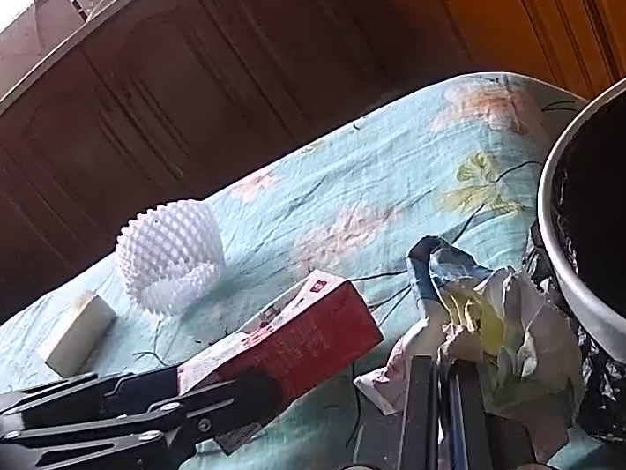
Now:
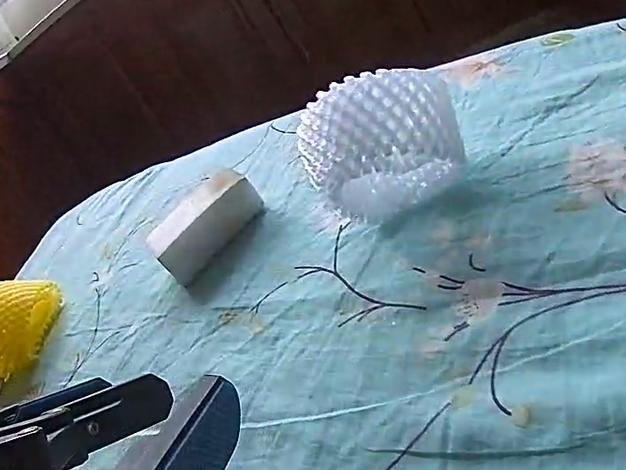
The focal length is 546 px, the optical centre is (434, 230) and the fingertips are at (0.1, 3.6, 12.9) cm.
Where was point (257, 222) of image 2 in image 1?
[111, 327]
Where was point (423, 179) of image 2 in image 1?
[199, 279]
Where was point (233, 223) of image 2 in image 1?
[95, 331]
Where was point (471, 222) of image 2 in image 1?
[230, 304]
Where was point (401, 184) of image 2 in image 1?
[187, 285]
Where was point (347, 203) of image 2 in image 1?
[151, 304]
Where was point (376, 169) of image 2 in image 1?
[161, 277]
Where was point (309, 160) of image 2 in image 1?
[123, 278]
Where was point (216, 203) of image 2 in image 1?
[79, 318]
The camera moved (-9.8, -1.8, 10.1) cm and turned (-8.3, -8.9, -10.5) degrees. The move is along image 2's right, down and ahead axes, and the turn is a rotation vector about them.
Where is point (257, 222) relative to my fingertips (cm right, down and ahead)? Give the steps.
In image 1: (111, 327)
Lens distortion: too large to triangulate
Depth by eye: about 34.1 cm
Right of the camera: about -11.5 cm
Down from the camera: about -0.5 cm
From the fingertips = (right, down, depth) - fingertips = (-11.5, -0.5, 34.1) - (0.1, 3.6, 12.9) = (-11.6, -4.1, 21.2) cm
Between the fingers? no
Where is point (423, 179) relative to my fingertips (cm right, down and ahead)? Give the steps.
In image 1: (199, 279)
Lens distortion: too large to triangulate
Depth by eye: about 25.9 cm
Right of the camera = (x - centre x) * depth / focal length = (423 - 434) * 25.9 / 546 = -0.5 cm
Down from the camera = (y - centre y) * depth / focal length = (179 - 230) * 25.9 / 546 = -2.4 cm
From the fingertips = (right, down, depth) - fingertips = (-0.5, -2.4, 25.9) - (0.1, 3.6, 12.9) = (-0.6, -6.0, 13.0) cm
Between the fingers? no
